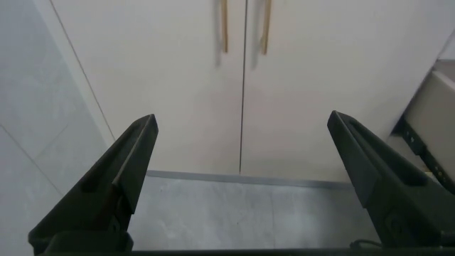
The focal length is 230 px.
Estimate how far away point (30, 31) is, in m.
0.46
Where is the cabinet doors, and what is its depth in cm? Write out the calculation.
Position in the image: (298, 92)
Edges: (244, 85), (414, 91)
Apparent span = √((414 − 244)² + (91 − 85)²) = 170 px
Actual span ≈ 38.4 cm
Depth = focal length × actual span / apparent span = 230 × 38.4 / 170 = 52.0 cm
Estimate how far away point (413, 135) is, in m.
0.53
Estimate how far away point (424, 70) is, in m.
0.47
